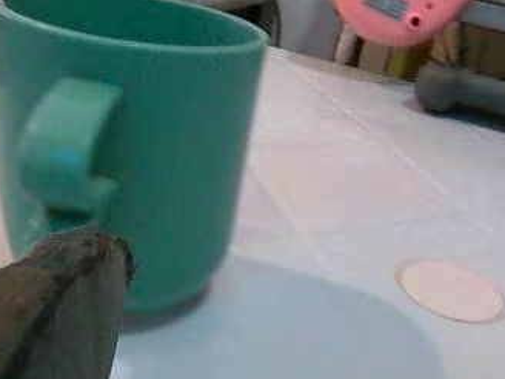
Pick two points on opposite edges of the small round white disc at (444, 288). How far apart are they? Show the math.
Real size ≈ 4.7 cm
Edge pixels: (400, 269), (502, 313)
Size in pixels = √((502 − 400)² + (313 − 269)²) = 111 px
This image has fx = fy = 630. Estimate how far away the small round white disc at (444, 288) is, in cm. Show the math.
Distance = focal length × real size ÷ size in pixels = 630 × 4.7 ÷ 111 = 26.7 cm
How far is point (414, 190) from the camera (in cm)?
36.4
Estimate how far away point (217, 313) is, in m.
0.226
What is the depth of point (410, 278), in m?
0.274
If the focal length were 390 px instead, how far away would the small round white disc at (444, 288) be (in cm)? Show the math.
Distance = focal length × real size ÷ size in pixels = 390 × 4.7 ÷ 111 = 16.5 cm
